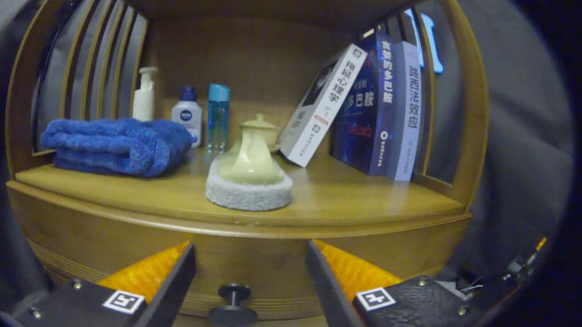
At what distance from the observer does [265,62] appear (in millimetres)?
462

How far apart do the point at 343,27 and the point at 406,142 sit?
1.237ft

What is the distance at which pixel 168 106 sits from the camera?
1.433ft

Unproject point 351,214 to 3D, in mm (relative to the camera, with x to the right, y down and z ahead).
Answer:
(52, 49, 180)

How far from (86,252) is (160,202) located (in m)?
0.099

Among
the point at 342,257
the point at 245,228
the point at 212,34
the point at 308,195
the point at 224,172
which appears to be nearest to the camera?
the point at 342,257

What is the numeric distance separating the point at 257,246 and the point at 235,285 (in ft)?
0.147

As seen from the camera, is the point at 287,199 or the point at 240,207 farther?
the point at 287,199

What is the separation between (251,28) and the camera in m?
0.435

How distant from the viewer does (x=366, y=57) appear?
12.81 inches

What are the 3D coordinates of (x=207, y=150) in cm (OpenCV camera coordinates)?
(-15.8, -2.9, 40.1)

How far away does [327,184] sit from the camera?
0.261 m

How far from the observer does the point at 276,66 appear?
469 millimetres

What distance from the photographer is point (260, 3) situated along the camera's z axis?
1.156 ft

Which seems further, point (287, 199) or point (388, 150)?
point (388, 150)

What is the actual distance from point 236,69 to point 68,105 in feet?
1.186

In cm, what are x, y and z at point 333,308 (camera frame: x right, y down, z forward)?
(2.4, 7.8, 8.3)

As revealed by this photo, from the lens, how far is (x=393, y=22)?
1.056 ft

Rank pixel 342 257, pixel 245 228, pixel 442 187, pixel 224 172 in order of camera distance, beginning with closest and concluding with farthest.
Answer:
pixel 342 257 → pixel 245 228 → pixel 224 172 → pixel 442 187

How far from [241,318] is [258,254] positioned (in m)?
0.056

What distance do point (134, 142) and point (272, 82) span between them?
371 mm

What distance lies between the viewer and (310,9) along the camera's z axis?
14.68 inches

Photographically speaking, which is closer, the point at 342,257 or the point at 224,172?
the point at 342,257
